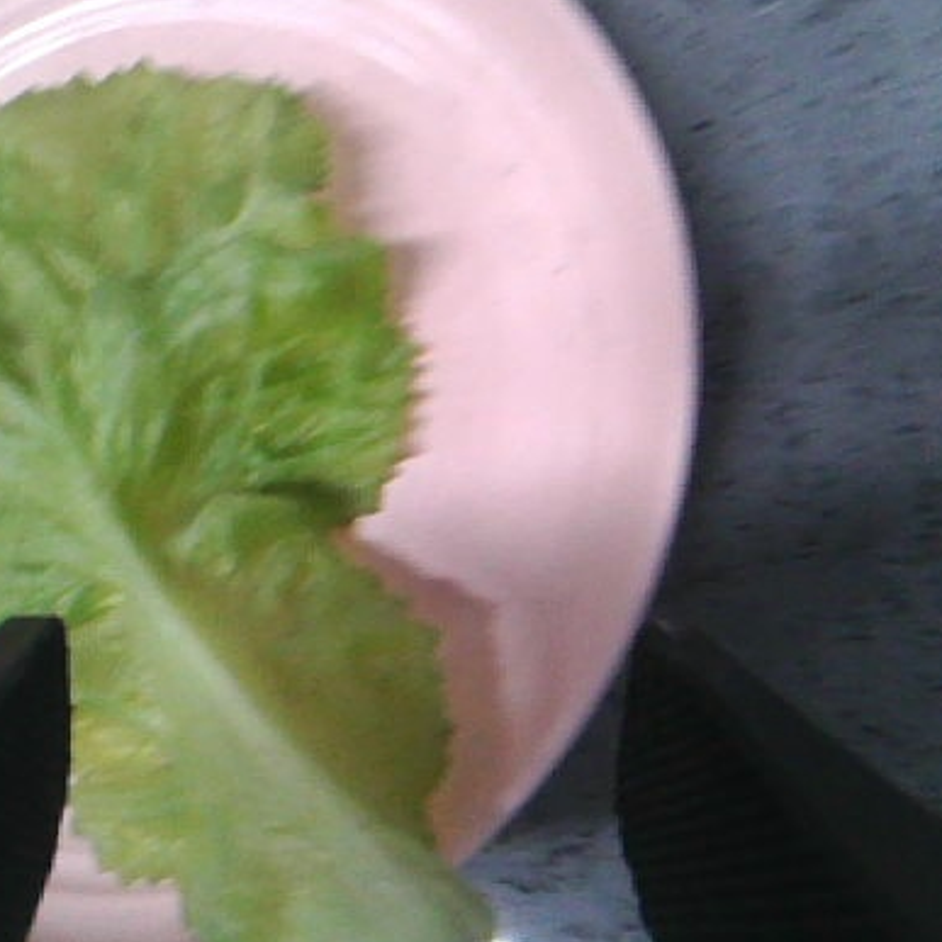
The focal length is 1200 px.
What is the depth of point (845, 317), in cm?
20.0
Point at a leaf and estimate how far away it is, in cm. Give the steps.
Location: (103, 361)
Opposite edges: (46, 91), (153, 877)
Apparent size = sqrt((153 - 46)^2 + (877 - 91)^2) = 793 px
Physical size ≈ 14.2 cm
Depth = focal length * physical size / apparent size = 1200 * 14.2 / 793 = 21.5 cm
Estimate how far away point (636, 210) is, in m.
0.190
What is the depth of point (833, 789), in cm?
8.6
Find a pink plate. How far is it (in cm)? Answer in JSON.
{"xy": [505, 159], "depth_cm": 21.0}
